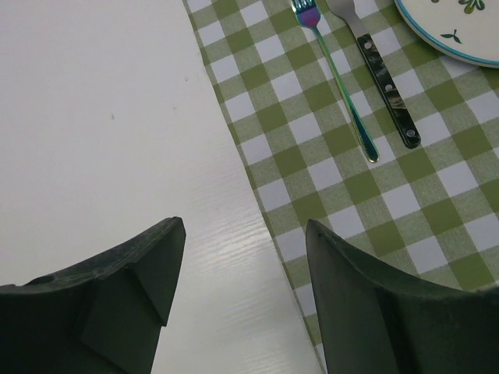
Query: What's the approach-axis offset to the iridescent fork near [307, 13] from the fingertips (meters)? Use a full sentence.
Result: The gripper's remaining advance to be level with the iridescent fork near [307, 13] is 0.254 meters.
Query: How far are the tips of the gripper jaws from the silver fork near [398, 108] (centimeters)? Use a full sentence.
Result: From the fingertips, the distance to the silver fork near [398, 108] comes to 19.9 centimeters.
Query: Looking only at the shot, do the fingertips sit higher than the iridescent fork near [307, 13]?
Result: No.
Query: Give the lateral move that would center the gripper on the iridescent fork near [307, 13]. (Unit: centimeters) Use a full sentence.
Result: In the left-right direction, the iridescent fork near [307, 13] is displaced from the claw by 5.7 centimeters to the right.
